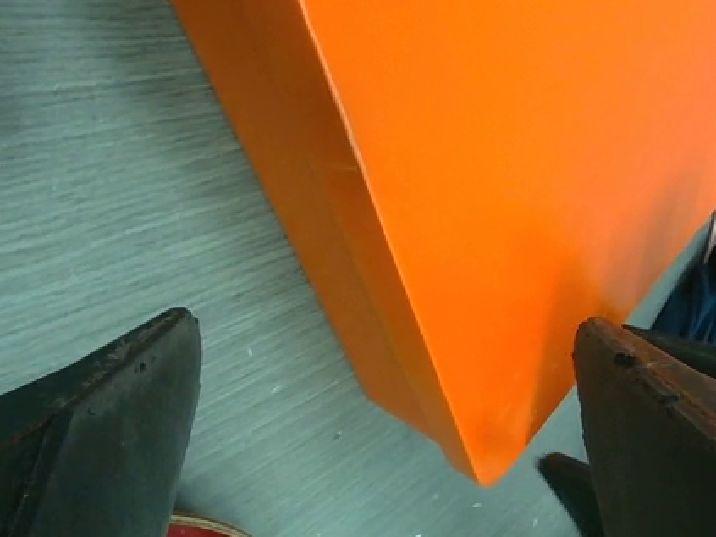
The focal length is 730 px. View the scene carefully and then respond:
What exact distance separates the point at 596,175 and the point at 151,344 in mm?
180

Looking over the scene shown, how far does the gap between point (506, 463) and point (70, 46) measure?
0.215 m

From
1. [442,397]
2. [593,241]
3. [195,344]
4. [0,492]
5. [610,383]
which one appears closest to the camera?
[0,492]

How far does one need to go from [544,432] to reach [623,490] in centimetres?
41.4

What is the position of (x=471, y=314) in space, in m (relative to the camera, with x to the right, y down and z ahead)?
(0.036, 0.014, 0.228)

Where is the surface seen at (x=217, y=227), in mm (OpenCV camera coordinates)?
(-43, -13, 229)

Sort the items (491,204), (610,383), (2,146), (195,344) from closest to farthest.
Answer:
(610,383) → (195,344) → (2,146) → (491,204)

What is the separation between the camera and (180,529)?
0.245 meters

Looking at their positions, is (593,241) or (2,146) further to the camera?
(593,241)

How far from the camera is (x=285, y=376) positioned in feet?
0.919

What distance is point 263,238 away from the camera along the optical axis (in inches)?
9.62

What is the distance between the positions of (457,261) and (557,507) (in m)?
0.449

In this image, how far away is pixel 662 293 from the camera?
1.978ft

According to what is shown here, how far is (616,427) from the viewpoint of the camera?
115 mm

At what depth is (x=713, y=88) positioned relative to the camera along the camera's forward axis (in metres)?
0.300

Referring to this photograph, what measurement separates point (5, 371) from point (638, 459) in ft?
0.525

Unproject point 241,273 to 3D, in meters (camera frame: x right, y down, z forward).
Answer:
(-0.038, 0.001, 0.244)

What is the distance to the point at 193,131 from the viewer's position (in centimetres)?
21.0

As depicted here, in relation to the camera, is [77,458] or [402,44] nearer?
[77,458]

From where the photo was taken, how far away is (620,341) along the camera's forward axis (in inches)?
4.58

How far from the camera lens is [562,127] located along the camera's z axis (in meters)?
0.223

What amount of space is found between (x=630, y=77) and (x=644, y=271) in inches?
4.31
